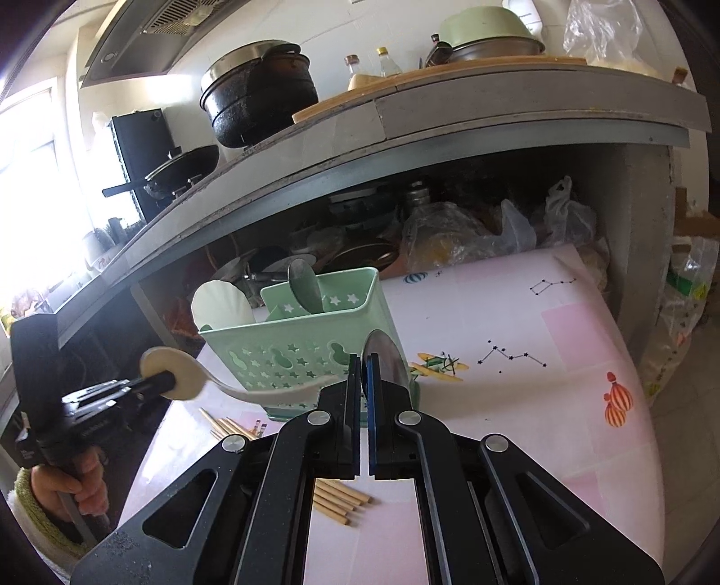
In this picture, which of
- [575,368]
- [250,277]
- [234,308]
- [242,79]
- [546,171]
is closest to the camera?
[575,368]

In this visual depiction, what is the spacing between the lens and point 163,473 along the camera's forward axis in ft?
0.79

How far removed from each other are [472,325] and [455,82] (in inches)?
11.58

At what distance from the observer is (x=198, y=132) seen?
0.89 metres

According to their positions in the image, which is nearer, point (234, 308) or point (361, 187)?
point (234, 308)

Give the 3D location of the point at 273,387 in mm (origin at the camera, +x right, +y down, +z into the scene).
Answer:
(-93, 91, 252)

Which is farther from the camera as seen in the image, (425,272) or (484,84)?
(425,272)

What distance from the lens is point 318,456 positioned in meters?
0.07

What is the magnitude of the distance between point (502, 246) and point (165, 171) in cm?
89.6

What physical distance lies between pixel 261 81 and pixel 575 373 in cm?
68.4

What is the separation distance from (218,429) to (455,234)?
49.3 cm

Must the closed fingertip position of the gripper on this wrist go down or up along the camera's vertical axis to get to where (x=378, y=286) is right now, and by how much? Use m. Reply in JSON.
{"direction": "up", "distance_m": 0.043}

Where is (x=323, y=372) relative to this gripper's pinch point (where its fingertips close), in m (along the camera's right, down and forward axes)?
(-0.037, 0.026, 0.088)

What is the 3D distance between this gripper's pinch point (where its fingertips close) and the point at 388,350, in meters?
0.01

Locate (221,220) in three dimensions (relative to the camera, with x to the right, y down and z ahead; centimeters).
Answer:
(-28.7, -14.8, 47.4)

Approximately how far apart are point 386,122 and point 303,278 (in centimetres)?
21.7

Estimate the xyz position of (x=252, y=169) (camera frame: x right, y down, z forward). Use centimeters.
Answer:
(-17.2, -18.8, 35.7)

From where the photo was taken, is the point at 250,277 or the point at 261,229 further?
the point at 261,229

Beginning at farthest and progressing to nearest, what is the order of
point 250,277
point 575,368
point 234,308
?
point 250,277
point 234,308
point 575,368

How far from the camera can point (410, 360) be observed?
30.9 cm

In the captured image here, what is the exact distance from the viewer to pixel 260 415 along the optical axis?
307 mm

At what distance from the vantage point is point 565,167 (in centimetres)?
46.8

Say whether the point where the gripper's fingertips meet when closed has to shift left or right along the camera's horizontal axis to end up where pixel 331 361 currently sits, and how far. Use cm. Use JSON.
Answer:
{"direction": "left", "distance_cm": 2.9}

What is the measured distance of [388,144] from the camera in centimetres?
30.0

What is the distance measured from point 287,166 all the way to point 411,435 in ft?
1.22

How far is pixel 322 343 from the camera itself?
0.20 meters

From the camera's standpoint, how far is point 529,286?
0.33 meters
